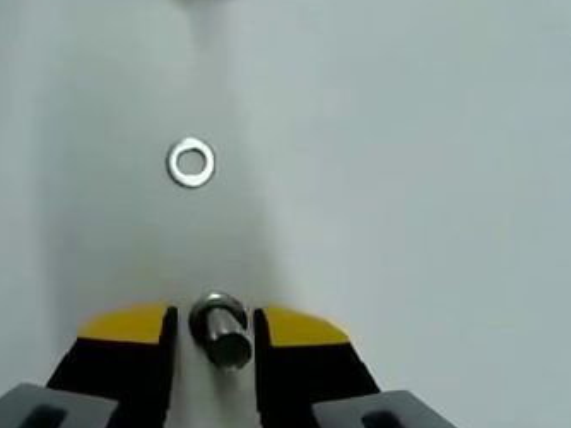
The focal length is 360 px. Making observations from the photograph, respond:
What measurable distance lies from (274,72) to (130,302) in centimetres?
11.1

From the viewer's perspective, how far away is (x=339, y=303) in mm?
139

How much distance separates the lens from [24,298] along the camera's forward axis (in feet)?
0.37

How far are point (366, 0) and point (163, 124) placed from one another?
5.04 inches

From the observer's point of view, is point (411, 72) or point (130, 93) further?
point (411, 72)

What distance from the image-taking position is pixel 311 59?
0.15m

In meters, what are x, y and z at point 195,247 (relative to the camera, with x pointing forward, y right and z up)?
(0.130, -0.032, -0.013)

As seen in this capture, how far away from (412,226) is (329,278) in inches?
1.71

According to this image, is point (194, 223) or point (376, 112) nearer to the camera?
point (194, 223)

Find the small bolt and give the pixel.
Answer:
[221,332]

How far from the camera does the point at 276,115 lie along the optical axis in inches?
5.74

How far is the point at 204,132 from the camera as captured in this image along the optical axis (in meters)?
0.14

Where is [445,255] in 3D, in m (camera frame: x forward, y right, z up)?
(0.153, 0.073, -0.021)

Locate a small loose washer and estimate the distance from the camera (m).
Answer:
[190,163], 0.135 m

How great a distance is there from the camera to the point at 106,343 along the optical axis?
0.08 metres

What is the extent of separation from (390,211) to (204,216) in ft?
0.25

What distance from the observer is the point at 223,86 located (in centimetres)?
14.3

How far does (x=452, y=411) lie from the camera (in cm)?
14.3
